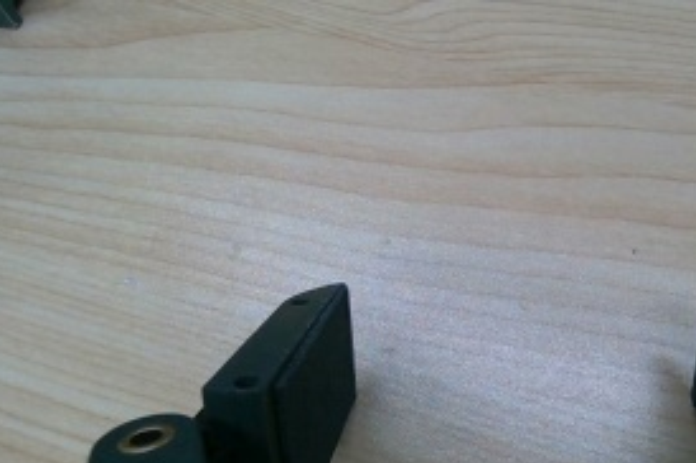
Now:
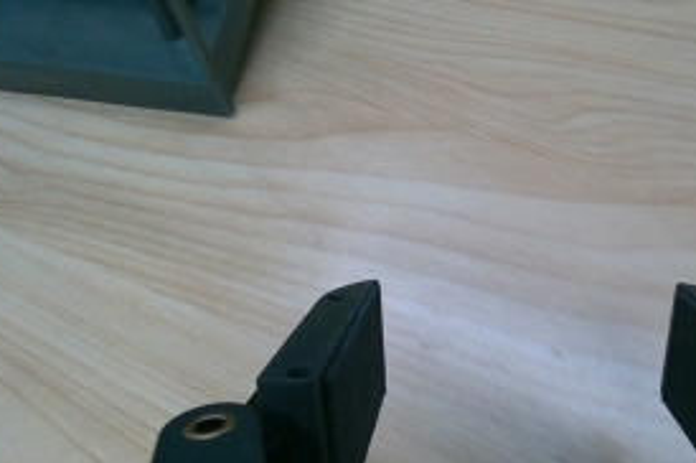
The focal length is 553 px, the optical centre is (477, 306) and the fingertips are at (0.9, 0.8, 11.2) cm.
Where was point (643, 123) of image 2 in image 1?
[486, 9]
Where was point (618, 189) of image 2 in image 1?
[458, 73]
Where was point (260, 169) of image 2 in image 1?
[49, 79]
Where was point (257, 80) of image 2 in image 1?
out of view
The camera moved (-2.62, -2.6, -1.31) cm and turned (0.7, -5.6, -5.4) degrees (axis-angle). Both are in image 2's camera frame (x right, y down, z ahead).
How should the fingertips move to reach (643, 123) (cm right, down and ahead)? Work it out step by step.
Same point in image 1: (486, 9)
Lens distortion: small
Corrected for the turn = (486, 9) rotated by (-0.7, 5.6, 5.4) degrees = (568, 20)
Disparity in y = 20 − 123 = -103 px
Pixels from centre = 20 − 306 = -286 px
Depth = (focal length × move down − pixels from centre × move ahead) / disparity = (553 × (-2.6) − (-286) × (-1.31)) / (-103) = (-1437.8 − 374.66) / (-103) = -1812.46 / (-103) = 17.6 cm
Right of the camera = (x − centre x) × depth / focal length = (643 − 477) × 17.6 / 553 = 5.3 cm
Down from the camera = (y − centre y) × depth / focal length = (123 − 306) × 17.6 / 553 = -5.8 cm
Offset = (right, down, depth) − fingertips = (5.3, -5.8, 17.6) − (0.9, 0.8, 11.2) = (4.4, -6.6, 6.4) cm
Between the fingers? no
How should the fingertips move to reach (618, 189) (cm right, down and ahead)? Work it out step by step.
Same point in image 1: (458, 73)
Lens distortion: small
Corrected for the turn = (458, 73) rotated by (-0.7, 5.6, 5.4) degrees = (534, 82)
Disparity in y = 82 − 189 = -107 px
Pixels from centre = 82 − 306 = -224 px
Depth = (focal length × move down − pixels from centre × move ahead) / disparity = (553 × (-2.6) − (-224) × (-1.31)) / (-107) = (-1437.8 − 293.44) / (-107) = -1731.24 / (-107) = 16.2 cm
Right of the camera = (x − centre x) × depth / focal length = (618 − 477) × 16.2 / 553 = 4.1 cm
Down from the camera = (y − centre y) × depth / focal length = (189 − 306) × 16.2 / 553 = -3.4 cm
Offset = (right, down, depth) − fingertips = (4.1, -3.4, 16.2) − (0.9, 0.8, 11.2) = (3.2, -4.2, 5.0) cm
Between the fingers? no
